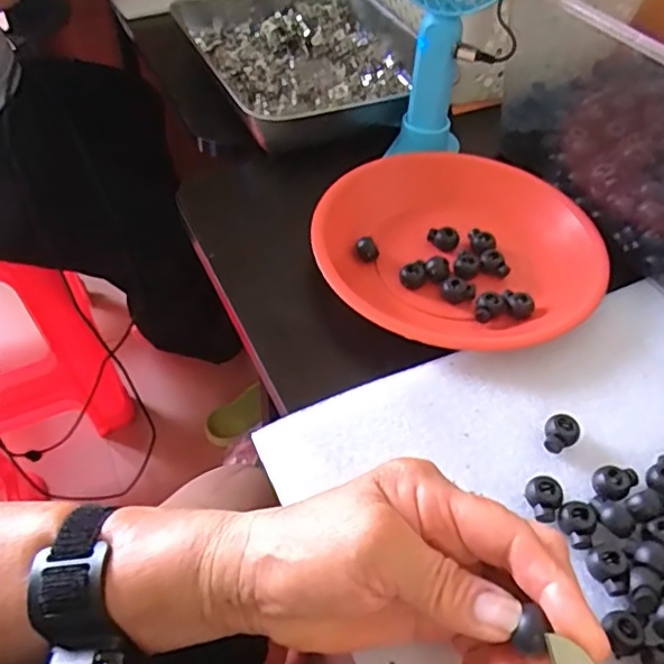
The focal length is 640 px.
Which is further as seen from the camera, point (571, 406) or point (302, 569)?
point (571, 406)

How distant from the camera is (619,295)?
1.399ft

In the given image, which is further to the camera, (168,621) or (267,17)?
(267,17)

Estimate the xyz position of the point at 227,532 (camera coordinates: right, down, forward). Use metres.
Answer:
(-0.045, 0.086, 0.276)

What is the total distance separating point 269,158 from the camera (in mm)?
536

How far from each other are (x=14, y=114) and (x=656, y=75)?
28.86 inches

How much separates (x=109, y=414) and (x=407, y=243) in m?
0.88

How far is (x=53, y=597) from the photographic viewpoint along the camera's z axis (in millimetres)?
275

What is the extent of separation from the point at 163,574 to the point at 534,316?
0.897 feet

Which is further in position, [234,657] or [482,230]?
[234,657]

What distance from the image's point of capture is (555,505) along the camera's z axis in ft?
1.04

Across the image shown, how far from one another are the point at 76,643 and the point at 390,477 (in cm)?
15.7

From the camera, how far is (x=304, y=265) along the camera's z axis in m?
0.62

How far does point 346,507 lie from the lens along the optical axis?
0.25 m

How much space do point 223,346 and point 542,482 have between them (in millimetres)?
875

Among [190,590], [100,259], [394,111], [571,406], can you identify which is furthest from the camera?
[100,259]

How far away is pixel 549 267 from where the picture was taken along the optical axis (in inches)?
16.99

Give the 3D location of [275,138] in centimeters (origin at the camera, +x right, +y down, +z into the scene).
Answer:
(-4.6, -15.6, 51.4)

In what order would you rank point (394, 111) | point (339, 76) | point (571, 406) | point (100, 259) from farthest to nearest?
point (100, 259)
point (339, 76)
point (394, 111)
point (571, 406)

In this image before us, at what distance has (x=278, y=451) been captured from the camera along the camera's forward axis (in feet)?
1.12

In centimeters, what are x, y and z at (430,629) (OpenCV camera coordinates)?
(4.1, 12.4, 26.6)

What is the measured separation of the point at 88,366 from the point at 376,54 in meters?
0.70

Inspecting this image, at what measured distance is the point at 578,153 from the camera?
1.533 ft
